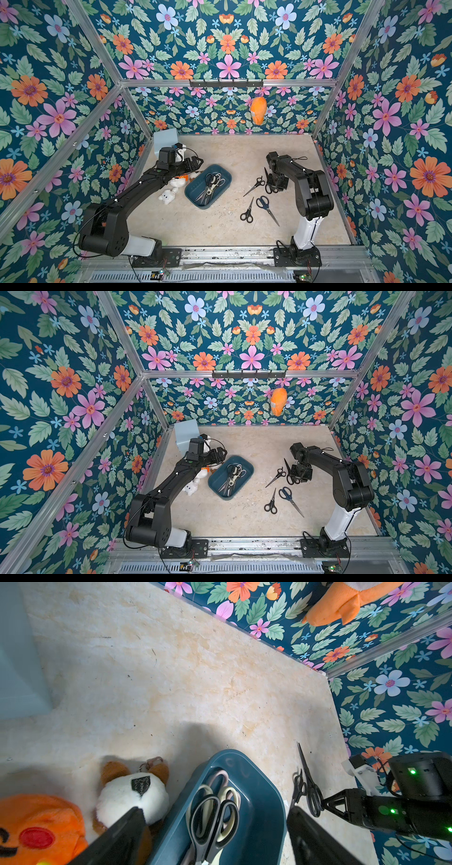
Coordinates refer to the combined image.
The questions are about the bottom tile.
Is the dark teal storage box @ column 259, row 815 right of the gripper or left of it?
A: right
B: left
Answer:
A
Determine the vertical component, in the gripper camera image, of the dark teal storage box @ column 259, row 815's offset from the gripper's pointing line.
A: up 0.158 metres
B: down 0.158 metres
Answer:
B
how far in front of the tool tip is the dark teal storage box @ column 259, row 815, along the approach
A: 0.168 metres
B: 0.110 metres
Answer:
B
